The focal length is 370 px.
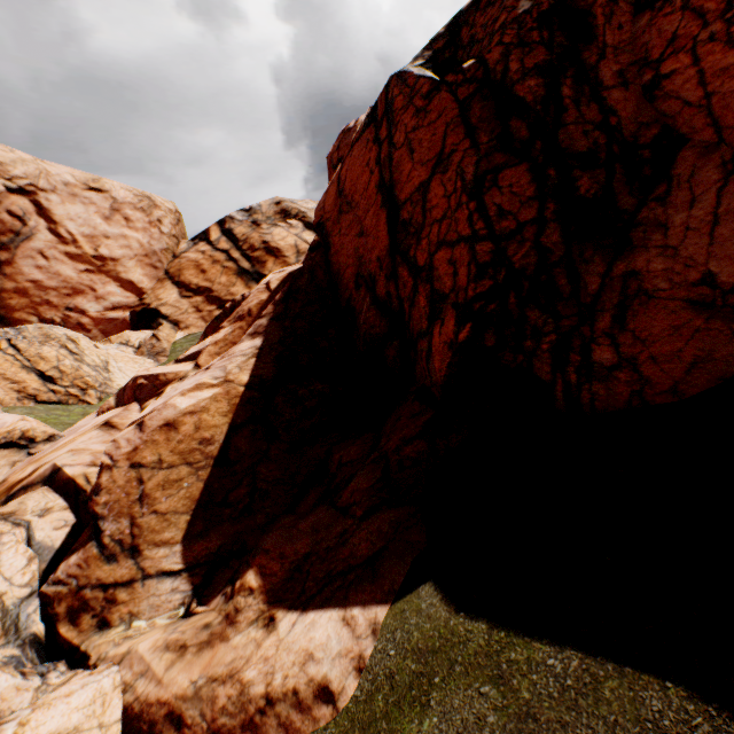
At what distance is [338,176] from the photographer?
14781 millimetres

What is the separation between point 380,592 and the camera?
6.88 m

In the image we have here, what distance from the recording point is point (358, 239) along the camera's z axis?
13.6 m

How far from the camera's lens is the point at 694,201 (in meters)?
7.64

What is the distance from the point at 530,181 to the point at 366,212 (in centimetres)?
587

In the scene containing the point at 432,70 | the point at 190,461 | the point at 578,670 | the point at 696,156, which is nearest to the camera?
the point at 578,670

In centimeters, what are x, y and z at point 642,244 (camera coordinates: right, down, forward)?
(600, -266, 798)

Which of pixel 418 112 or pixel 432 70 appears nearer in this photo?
pixel 418 112

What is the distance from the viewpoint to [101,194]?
3400cm

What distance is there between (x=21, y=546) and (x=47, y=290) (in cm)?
2882

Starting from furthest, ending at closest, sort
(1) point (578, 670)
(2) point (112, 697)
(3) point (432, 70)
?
(3) point (432, 70) > (2) point (112, 697) > (1) point (578, 670)

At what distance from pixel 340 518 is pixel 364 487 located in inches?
34.3

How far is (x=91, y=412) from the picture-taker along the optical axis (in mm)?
21016

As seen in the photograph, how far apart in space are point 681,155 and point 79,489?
744 inches

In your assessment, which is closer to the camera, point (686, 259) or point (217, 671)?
point (217, 671)

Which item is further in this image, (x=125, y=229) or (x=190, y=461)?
(x=125, y=229)

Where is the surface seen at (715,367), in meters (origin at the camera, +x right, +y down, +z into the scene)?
(6.21, 0.01, 6.55)

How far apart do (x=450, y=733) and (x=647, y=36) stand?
13.8 m

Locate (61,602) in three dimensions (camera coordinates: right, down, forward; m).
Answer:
(-7.48, 5.76, 8.98)

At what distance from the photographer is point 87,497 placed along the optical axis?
11.9 meters

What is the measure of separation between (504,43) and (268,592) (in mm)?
14262

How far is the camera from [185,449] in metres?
10.7

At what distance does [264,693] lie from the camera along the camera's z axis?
20.5ft
